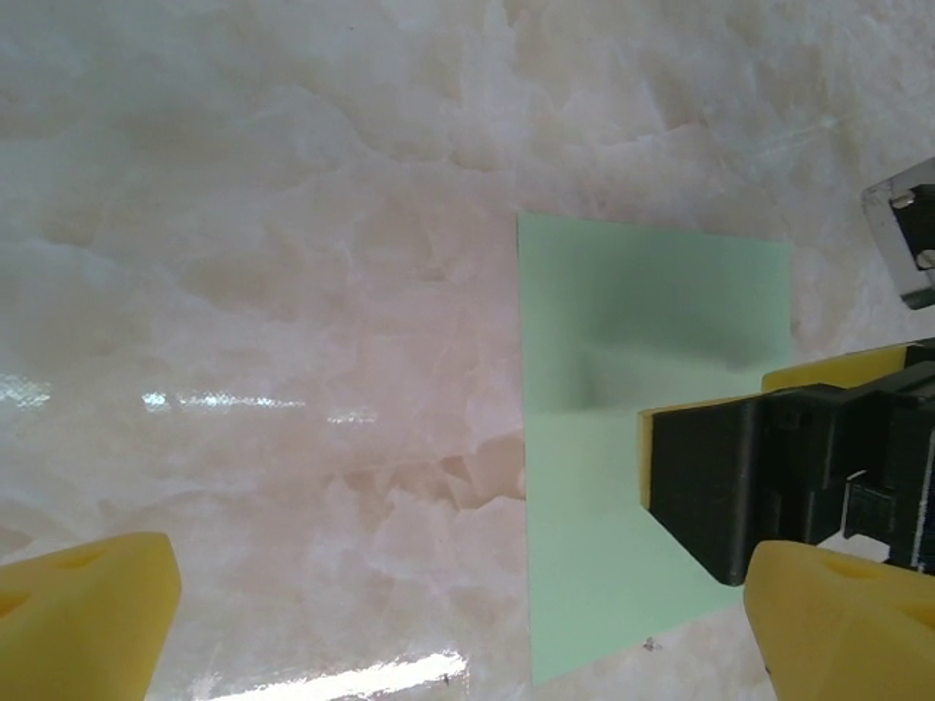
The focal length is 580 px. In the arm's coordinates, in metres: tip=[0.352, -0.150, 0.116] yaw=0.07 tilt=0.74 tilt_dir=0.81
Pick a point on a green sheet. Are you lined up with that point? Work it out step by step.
Green sheet: pixel (645, 317)
Going straight down, the gripper lands at: (277, 469)
Error right in the picture: about 0.164 m
Error up in the picture: about 0.055 m
Picture right, in the arm's axes = (cos(yaw), sin(yaw)) = (cos(0.07), sin(0.07)) = (0.998, 0.070)
Picture up, in the arm's axes = (-sin(yaw), cos(yaw)) = (-0.070, 0.998)
Move = error right * picture right + error up * picture up = 0.164 * (0.998, 0.070) + 0.055 * (-0.070, 0.998) = (0.160, 0.066) m
Goal = tip + move = (0.352, -0.150) + (0.160, 0.066) = (0.512, -0.084) m
Distance to move = sqrt(0.160^2 + 0.066^2) = 0.173 m
Lined up (within 0.02 m)? 0.173 >= 0.02, so no
